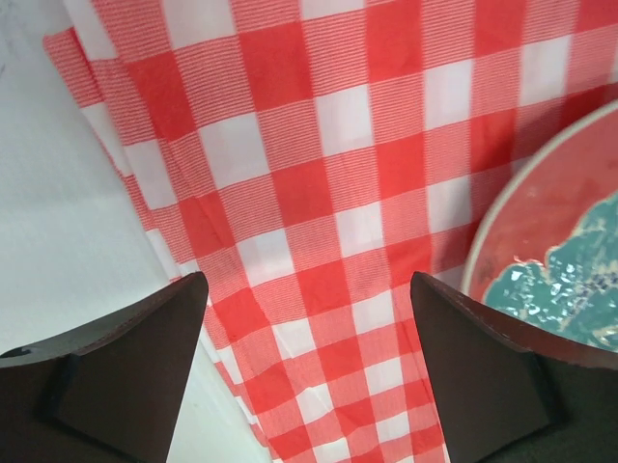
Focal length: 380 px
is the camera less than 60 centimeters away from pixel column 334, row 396 yes
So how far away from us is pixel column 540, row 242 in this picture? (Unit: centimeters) roughly 25.1 centimeters
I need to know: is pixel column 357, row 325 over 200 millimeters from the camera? yes
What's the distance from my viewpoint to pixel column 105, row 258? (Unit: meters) roughly 0.189 meters
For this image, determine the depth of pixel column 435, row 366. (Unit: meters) roughly 0.122 meters
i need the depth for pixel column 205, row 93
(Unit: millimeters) roughly 161 millimeters
